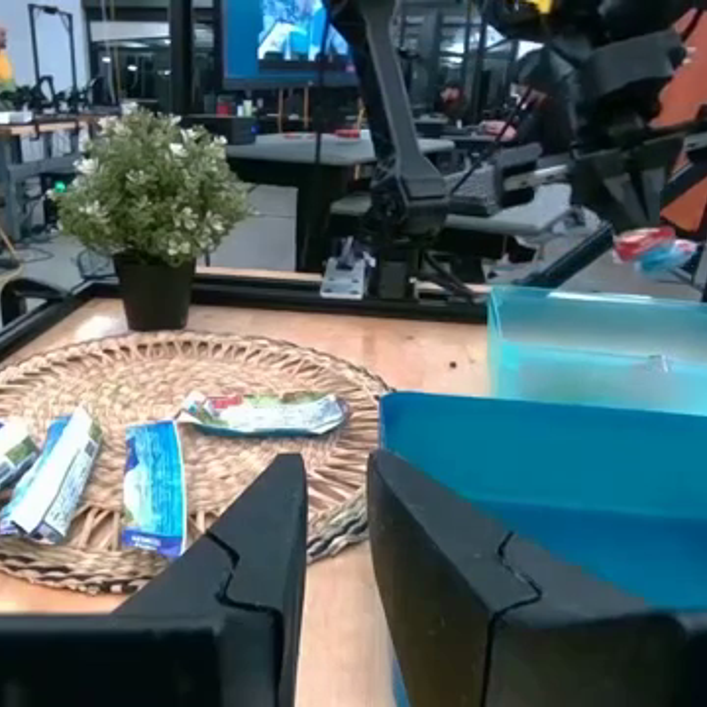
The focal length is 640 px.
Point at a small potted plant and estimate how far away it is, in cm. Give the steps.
Location: (152, 205)
Opposite edges: (78, 177), (209, 252)
Span in pixels = sqrt((209 - 78)**2 + (252 - 177)**2) = 151 px
True span ~ 14.0 cm
Depth = focal length * true span / span in pixels = 640 * 14.0 / 151 = 59.3 cm
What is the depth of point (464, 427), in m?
0.384
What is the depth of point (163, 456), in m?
0.379
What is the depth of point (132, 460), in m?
0.388
